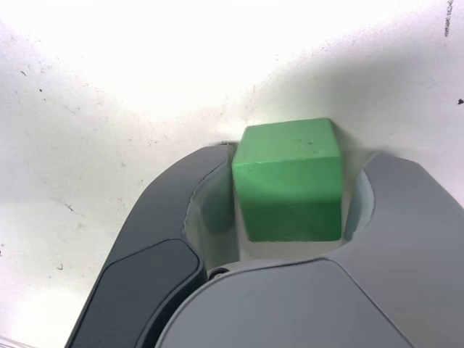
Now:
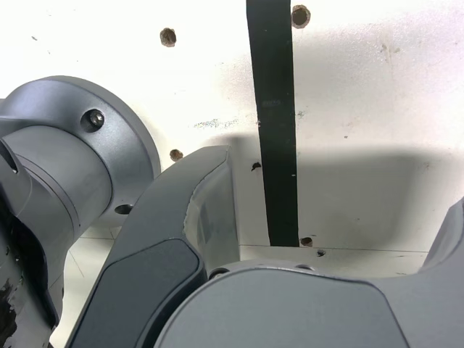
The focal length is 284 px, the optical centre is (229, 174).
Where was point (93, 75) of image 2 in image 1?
out of view
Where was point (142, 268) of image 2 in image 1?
on the gripper
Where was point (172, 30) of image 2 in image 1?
out of view
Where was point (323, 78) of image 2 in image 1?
out of view
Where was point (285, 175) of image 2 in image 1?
out of view
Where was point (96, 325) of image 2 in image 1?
on the gripper
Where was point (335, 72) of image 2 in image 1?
out of view
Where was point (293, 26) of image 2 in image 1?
out of view
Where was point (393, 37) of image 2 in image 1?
out of view
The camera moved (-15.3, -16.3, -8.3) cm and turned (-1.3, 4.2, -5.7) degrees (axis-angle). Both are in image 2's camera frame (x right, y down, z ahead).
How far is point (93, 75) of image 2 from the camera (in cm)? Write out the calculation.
Match in image 1: out of view, so can't triangulate
Depth by eye ≈ 15.9 cm
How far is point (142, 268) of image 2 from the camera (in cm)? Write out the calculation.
Match in image 1: it moves with the camera, so can't triangulate
Depth by eye ≈ 6.8 cm
